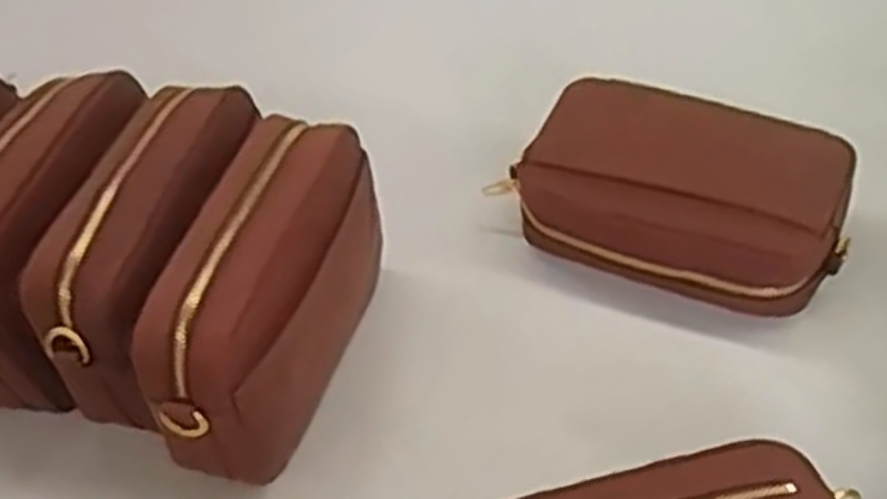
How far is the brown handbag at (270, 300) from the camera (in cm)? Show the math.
Edges: (343, 124), (176, 464)
Physical size ≈ 20.4 cm
Size in pixels = √((343 − 176)² + (464 − 124)²) = 379 px
Focal length ≈ 970 px
Depth = focal length × physical size ÷ size in pixels = 970 × 20.4 ÷ 379 = 52.2 cm
